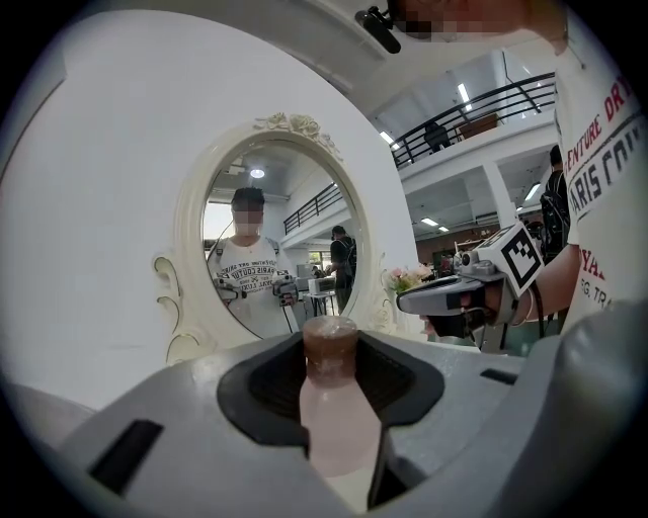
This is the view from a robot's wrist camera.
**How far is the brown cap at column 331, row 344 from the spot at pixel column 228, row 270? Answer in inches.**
It's about 11.0 inches.

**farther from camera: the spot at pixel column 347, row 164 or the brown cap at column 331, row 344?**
The spot at pixel column 347, row 164 is further.

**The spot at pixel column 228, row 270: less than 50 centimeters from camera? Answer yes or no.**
Yes

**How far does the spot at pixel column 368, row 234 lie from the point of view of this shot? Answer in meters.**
Its depth is about 0.513 meters.

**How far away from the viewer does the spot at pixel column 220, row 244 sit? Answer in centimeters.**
Around 27.1 centimeters.

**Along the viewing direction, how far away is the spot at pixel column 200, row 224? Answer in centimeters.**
Around 22.4 centimeters.

